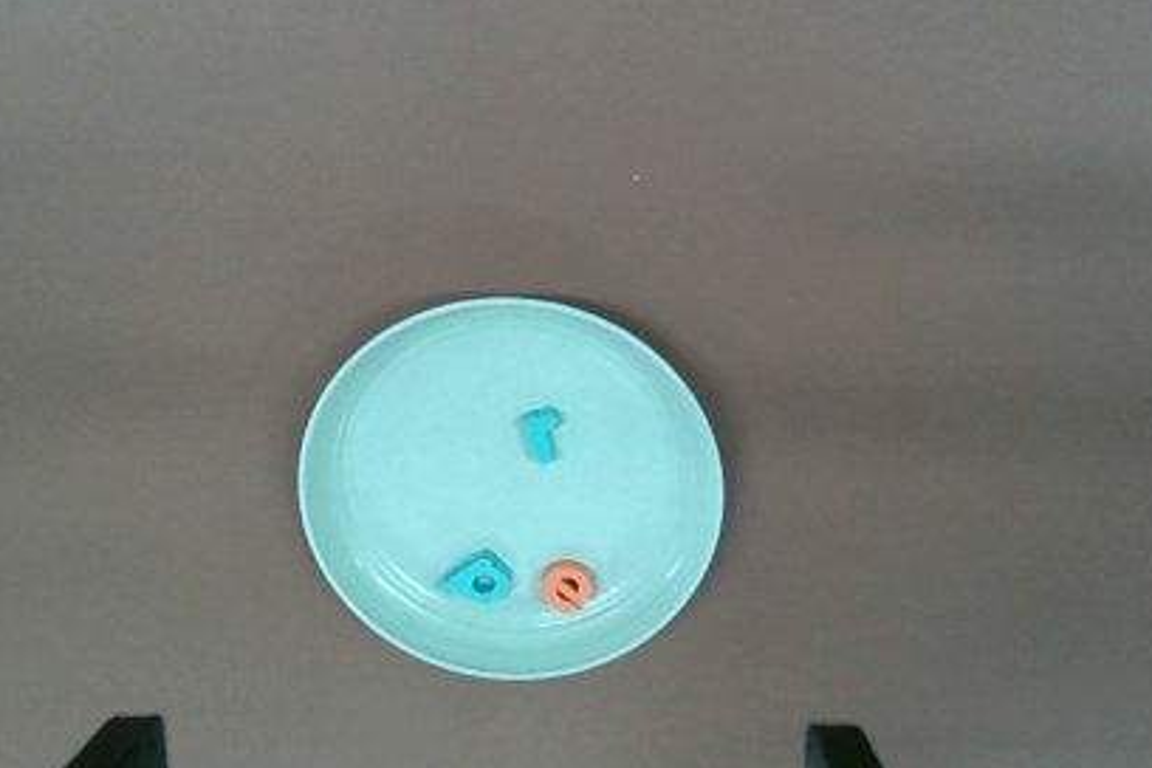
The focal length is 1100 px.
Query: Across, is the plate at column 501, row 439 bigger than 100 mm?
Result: yes
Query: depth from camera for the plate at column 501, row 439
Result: 0.523 m
